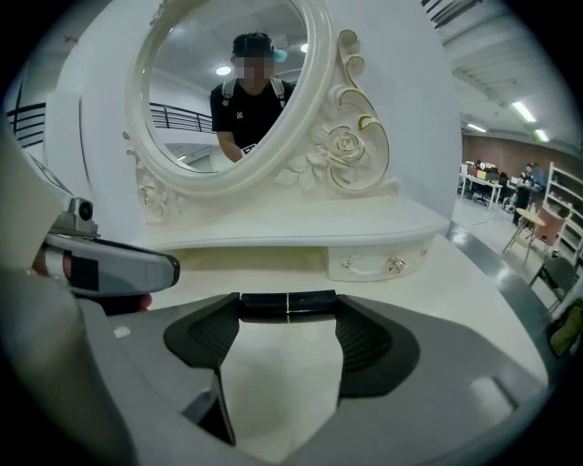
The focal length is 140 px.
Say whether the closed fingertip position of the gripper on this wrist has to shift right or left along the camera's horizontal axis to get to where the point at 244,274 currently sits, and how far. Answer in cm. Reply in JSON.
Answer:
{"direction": "left", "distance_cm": 7.8}

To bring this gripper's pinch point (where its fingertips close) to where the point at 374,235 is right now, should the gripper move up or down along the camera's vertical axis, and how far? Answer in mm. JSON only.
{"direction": "up", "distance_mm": 47}

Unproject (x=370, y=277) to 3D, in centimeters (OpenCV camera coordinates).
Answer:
(11.6, 6.8, 17.6)

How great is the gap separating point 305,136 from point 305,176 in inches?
2.68

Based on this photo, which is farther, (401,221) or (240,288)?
(240,288)

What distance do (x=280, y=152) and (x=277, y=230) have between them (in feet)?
0.445

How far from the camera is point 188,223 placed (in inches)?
12.14

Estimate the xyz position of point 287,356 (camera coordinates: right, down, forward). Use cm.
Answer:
(-0.2, 13.9, 11.9)

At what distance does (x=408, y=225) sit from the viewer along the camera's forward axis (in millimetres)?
139

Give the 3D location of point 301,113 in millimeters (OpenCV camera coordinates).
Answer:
(18, -185, 181)

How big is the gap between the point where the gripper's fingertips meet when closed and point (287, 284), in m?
0.113

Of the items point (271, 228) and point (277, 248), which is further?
point (277, 248)

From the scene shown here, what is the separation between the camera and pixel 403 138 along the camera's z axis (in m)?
0.183

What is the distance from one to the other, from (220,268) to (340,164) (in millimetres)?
309

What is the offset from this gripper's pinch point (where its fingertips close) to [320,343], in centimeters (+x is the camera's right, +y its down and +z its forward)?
(4.1, 7.4, 2.0)

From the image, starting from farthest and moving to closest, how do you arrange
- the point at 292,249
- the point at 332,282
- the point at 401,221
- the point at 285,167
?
the point at 292,249, the point at 285,167, the point at 332,282, the point at 401,221

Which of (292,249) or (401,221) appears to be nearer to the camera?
(401,221)

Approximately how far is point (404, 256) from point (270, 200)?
0.246 metres

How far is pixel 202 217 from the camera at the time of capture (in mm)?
303

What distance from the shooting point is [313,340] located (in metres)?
0.131

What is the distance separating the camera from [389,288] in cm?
16.3

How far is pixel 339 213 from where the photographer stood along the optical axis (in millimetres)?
203

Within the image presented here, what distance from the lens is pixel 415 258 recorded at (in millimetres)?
157

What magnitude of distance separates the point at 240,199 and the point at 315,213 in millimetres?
158

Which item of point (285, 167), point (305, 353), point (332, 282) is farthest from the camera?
point (285, 167)

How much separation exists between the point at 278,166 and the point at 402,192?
247 millimetres

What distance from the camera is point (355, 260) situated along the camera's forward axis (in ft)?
0.559
